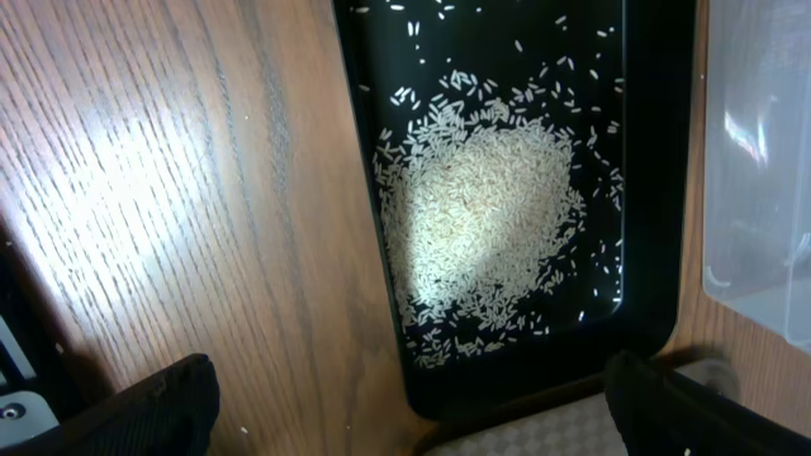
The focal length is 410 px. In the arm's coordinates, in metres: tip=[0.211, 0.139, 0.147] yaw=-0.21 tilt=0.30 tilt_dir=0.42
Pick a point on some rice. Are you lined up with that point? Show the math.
Rice: at (488, 215)
Where the gripper would land: (341, 214)
Gap right in the image ≈ 0.092 m
Gap up in the image ≈ -0.005 m
Image right, in the arm's axes = (cos(yaw), sin(yaw)) = (cos(-0.21), sin(-0.21)) = (0.978, -0.208)
Image up, in the arm's axes = (-sin(yaw), cos(yaw)) = (0.208, 0.978)
Move = gap right × image right + gap up × image up = 0.092 × (0.978, -0.208) + (-0.005) × (0.208, 0.978) = (0.089, -0.024) m
New position = tip + move = (0.211, 0.139) + (0.089, -0.024) = (0.300, 0.115) m
Length of the move = √(0.089² + (-0.024)²) = 0.092 m
Lined up (within 0.02 m)? 0.092 ≥ 0.02, so no
